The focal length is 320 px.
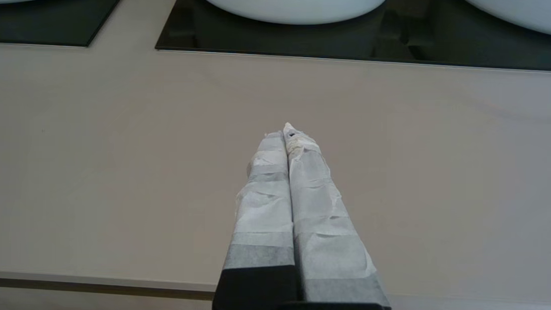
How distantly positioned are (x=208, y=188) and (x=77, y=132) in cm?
14.3

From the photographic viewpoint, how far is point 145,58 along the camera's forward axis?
363 mm

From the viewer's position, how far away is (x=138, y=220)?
243 millimetres

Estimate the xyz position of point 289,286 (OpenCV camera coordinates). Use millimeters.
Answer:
(3, 29, 71)

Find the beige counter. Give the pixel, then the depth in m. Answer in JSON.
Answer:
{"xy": [87, 151], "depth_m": 0.280}

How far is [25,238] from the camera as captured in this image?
22.9 centimetres

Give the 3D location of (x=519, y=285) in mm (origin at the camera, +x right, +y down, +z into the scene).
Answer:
(169, 90, 229)

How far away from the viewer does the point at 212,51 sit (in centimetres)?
37.3

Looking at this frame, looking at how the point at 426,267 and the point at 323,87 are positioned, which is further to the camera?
the point at 323,87

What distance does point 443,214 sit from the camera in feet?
0.85

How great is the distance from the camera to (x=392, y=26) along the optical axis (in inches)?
16.45

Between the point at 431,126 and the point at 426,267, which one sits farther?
the point at 431,126

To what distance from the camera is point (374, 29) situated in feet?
1.35

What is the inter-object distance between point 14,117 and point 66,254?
17.0cm

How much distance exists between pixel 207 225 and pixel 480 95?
309mm

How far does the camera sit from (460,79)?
0.36m

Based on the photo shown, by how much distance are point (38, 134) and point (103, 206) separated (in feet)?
0.37
